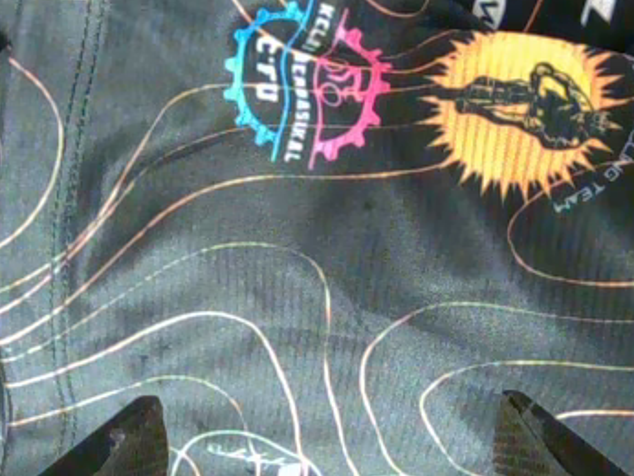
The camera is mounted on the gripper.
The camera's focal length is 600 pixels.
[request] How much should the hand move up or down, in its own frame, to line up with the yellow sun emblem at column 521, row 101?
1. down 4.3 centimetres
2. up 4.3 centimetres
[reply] 2.
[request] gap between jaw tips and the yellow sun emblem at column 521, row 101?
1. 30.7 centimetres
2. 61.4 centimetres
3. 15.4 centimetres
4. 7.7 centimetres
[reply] 4.
